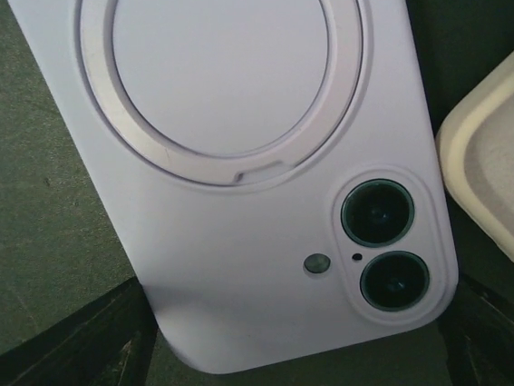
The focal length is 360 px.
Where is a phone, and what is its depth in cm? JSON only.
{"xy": [237, 90], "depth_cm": 7.1}
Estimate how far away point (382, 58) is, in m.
0.07
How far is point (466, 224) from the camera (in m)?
0.09
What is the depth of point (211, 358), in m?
0.09
